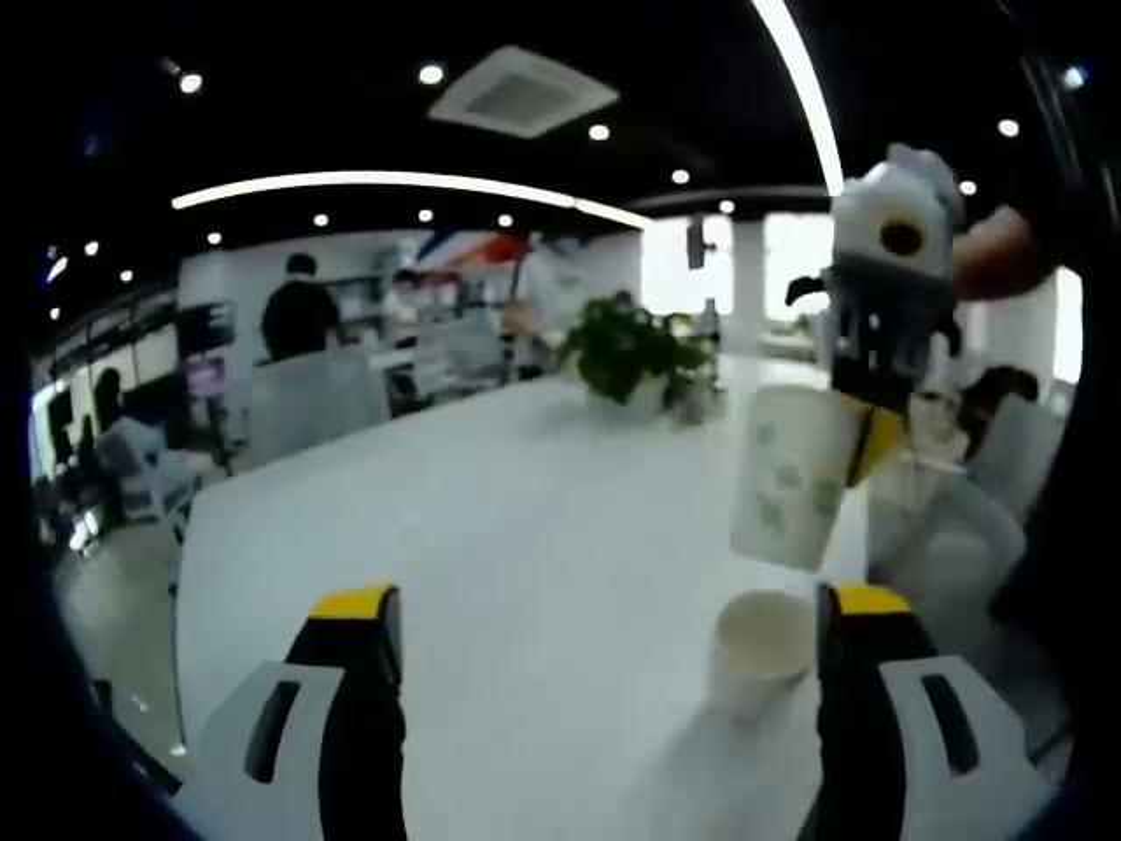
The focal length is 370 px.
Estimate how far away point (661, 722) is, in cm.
22.5
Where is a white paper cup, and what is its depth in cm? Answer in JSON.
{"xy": [803, 428], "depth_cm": 15.4}
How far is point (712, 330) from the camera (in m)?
2.31
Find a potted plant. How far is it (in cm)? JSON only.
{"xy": [624, 349], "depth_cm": 80.7}
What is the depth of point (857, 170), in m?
2.67
